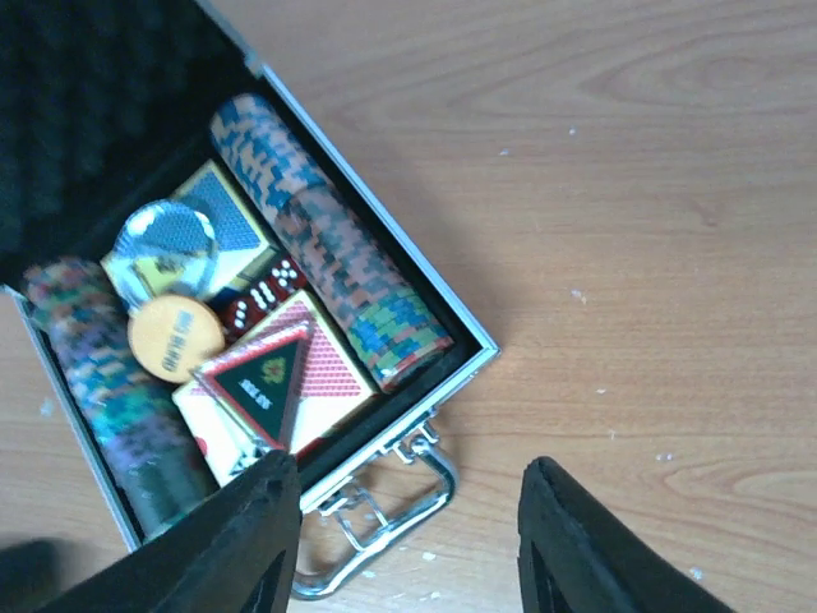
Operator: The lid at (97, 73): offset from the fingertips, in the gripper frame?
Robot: Left: 0.153 m, then up: 0.061 m, then forward: 0.190 m.
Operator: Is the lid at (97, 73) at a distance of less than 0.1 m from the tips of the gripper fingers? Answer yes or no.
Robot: No.
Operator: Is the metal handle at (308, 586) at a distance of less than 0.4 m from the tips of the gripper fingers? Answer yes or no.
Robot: Yes.
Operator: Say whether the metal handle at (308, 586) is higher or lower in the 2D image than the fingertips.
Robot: Lower.
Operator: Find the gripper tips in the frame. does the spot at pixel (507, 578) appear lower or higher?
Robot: Lower.
